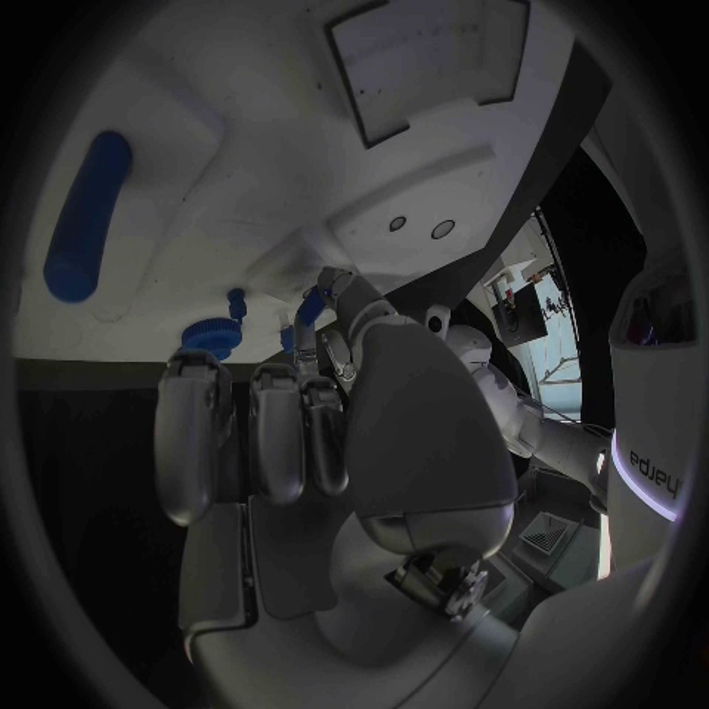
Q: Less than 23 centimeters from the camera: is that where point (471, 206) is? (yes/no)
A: yes
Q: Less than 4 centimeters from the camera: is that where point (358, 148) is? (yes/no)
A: no
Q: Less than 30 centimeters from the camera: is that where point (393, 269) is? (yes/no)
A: yes
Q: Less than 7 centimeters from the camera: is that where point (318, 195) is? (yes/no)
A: no
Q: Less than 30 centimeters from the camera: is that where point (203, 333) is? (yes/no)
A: yes
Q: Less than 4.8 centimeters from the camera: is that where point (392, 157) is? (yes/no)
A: no
